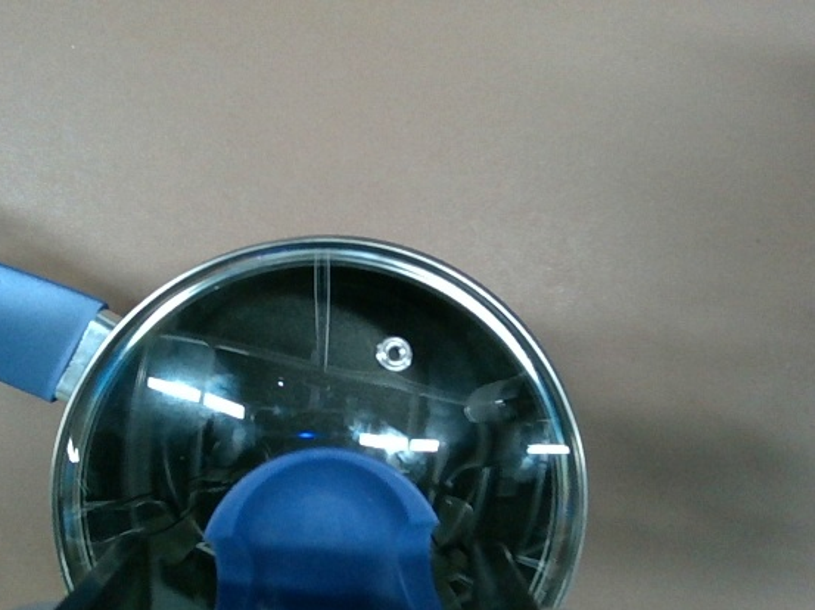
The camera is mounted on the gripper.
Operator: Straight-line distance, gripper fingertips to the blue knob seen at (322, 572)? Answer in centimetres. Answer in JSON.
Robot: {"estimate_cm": 3.3}
